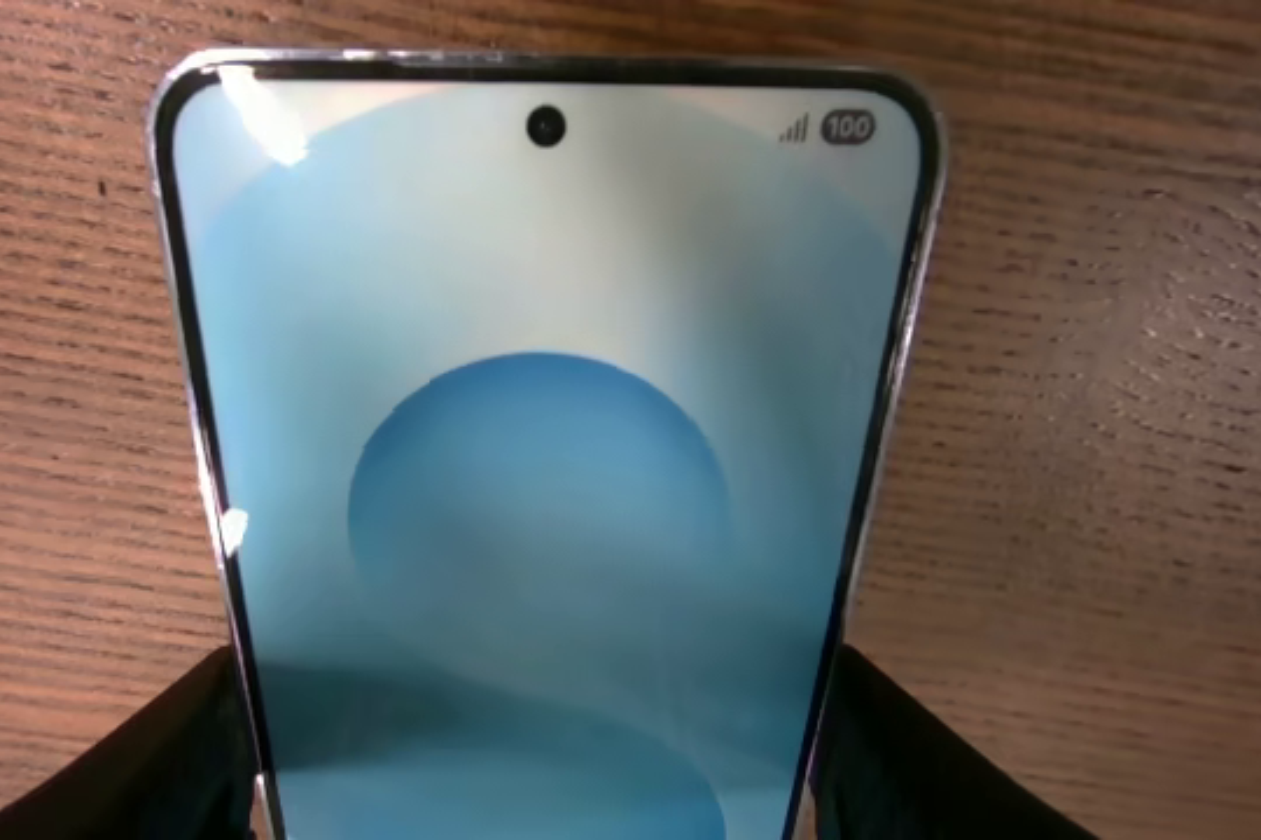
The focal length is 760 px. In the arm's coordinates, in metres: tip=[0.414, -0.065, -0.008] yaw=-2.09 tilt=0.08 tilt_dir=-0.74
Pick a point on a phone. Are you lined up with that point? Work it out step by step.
Phone: at (545, 269)
Spot straight below the gripper: (535, 690)
Error right in the image ≈ 0.001 m
Error up in the image ≈ 0.055 m
Image right, in the arm's axes = (cos(yaw), sin(yaw)) = (cos(-2.09), sin(-2.09)) = (-0.496, -0.868)
Image up, in the arm's axes = (-sin(yaw), cos(yaw)) = (0.868, -0.496)
Move = error right × image right + error up × image up = 0.001 × (-0.496, -0.868) + 0.055 × (0.868, -0.496) = (0.047, -0.028) m
Goal = tip + move = (0.414, -0.065) + (0.047, -0.028) = (0.461, -0.093) m
Distance to move = √(0.047² + (-0.028)²) = 0.055 m
Lined up (within 0.02 m)? 0.055 ≥ 0.02, so no
